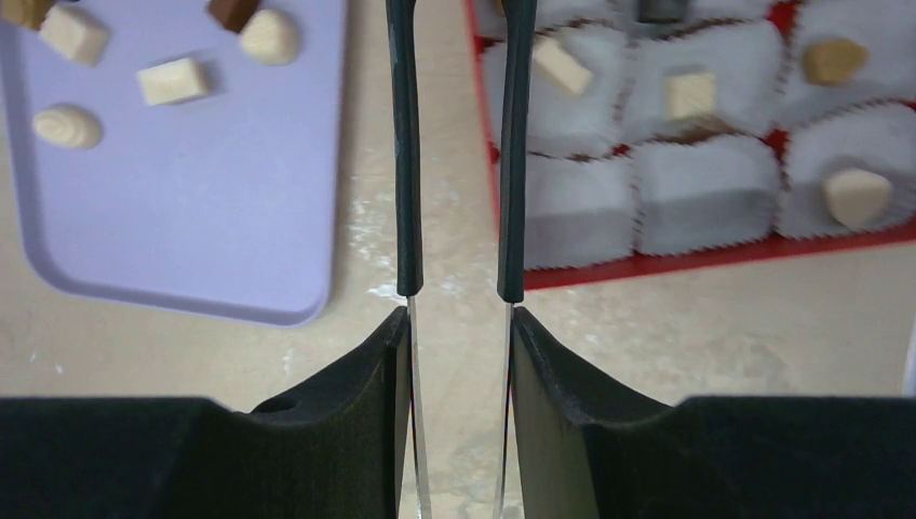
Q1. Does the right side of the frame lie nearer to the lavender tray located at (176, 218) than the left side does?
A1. no

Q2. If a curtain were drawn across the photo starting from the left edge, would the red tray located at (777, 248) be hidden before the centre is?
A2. no

